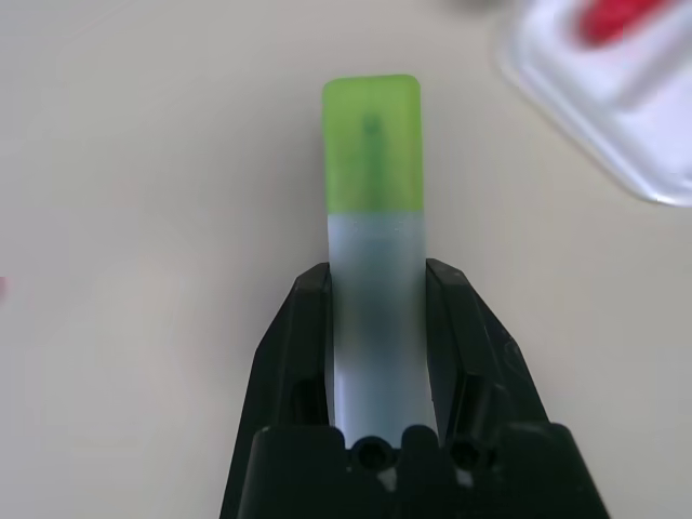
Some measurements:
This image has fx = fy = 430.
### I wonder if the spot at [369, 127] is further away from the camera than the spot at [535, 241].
No

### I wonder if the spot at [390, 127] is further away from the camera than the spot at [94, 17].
No

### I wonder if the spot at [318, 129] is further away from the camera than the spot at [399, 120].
Yes

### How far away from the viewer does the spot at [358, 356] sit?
Around 112 mm

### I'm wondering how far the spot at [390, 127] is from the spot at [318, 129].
Around 51 mm

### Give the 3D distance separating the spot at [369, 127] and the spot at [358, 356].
Around 59 mm

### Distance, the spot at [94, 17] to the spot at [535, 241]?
Around 182 mm

